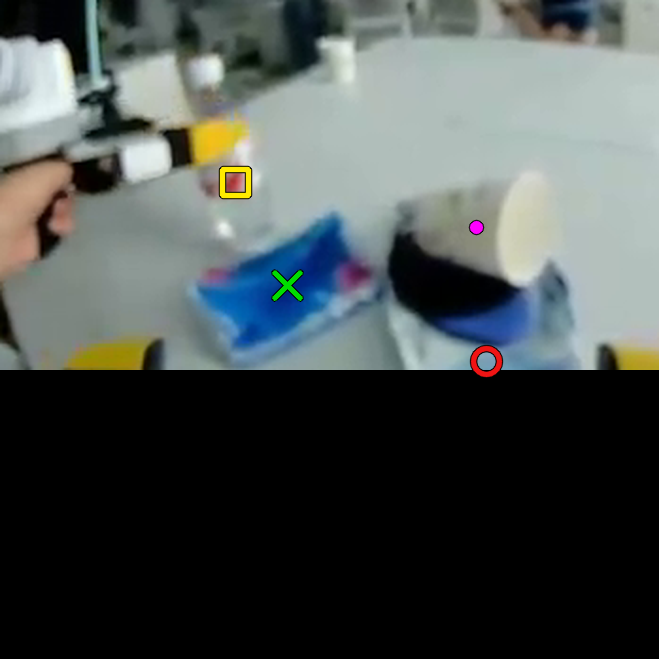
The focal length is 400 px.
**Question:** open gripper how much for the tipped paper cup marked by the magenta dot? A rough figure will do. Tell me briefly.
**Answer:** 6 cm, roughly.

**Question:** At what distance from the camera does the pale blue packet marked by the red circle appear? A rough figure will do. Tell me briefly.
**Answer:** Close to 22 cm.

